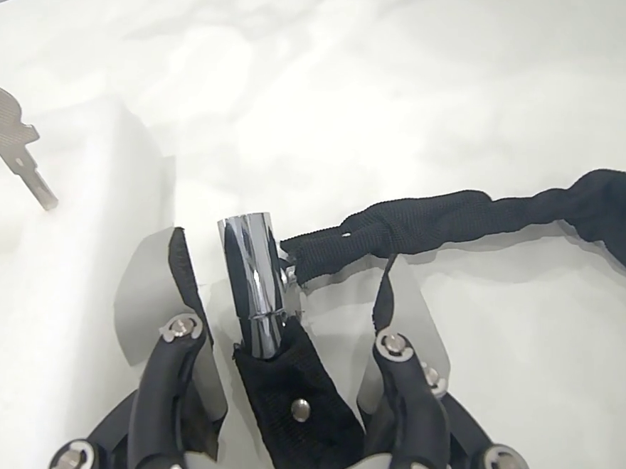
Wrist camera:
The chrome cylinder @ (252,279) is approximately 0.7 inches in width.
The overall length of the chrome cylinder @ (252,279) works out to 1.9 inches.
